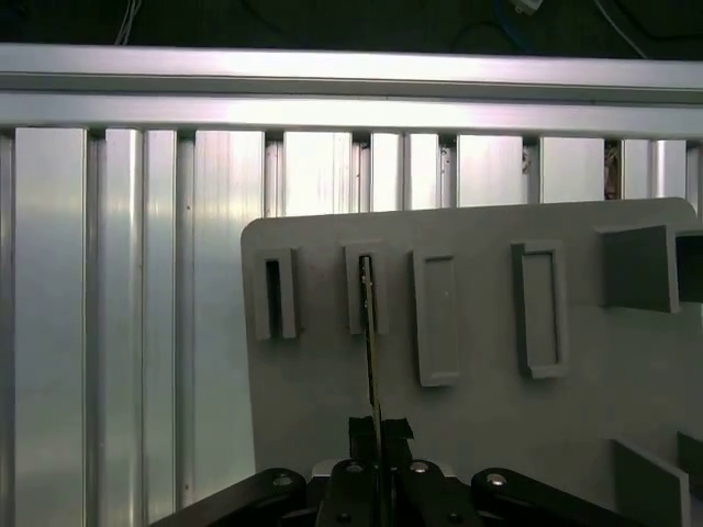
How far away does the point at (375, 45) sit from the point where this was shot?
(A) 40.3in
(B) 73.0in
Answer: A
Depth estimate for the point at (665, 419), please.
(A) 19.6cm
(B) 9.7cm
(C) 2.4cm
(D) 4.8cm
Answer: A
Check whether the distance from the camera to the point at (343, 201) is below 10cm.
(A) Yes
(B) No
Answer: B
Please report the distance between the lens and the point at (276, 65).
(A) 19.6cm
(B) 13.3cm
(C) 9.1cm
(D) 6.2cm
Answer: A
